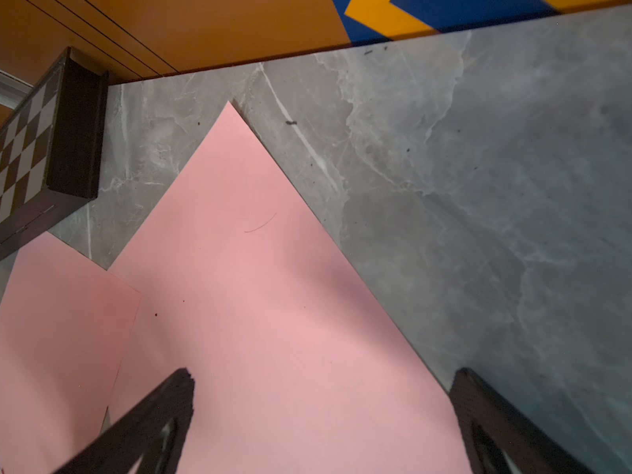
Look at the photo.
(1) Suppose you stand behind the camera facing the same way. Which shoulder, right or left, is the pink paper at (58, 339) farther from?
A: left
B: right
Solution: B
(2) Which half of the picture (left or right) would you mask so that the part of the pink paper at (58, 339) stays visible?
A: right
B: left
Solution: A
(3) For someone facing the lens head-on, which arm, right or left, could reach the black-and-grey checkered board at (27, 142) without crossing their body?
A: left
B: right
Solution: B
